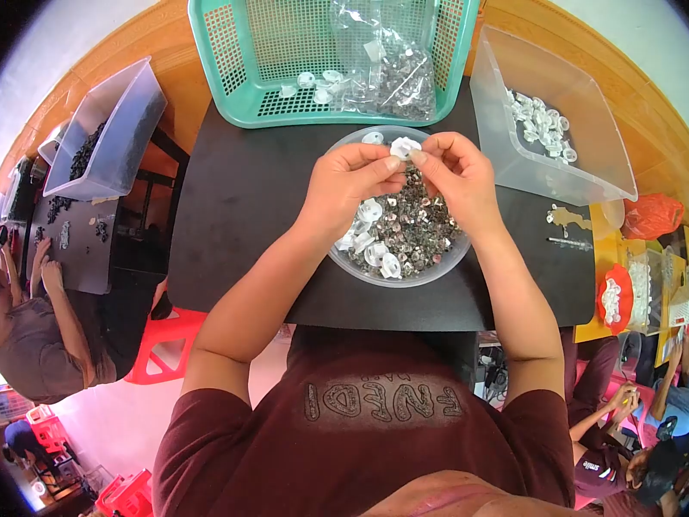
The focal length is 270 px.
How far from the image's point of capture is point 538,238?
1.196 ft

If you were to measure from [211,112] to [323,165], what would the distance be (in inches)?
13.71

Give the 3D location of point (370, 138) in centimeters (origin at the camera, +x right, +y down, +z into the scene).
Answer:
(3.6, -17.4, 35.7)

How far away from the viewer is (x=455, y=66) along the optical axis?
0.929 feet

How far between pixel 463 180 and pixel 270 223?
0.276 metres

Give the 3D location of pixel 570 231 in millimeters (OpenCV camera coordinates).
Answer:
(421, -54, 358)

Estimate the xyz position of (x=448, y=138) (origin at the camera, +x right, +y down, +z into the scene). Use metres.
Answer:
(0.106, -0.126, 0.239)

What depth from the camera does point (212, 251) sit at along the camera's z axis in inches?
15.37

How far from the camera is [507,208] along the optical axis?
369 millimetres

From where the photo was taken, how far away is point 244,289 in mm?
297

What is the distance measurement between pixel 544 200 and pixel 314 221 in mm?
407

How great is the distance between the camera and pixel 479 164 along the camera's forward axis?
23.6 cm

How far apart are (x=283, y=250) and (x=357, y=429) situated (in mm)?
198

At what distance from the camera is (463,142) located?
234mm

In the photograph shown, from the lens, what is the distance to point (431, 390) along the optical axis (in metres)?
0.266

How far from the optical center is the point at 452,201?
0.248 m
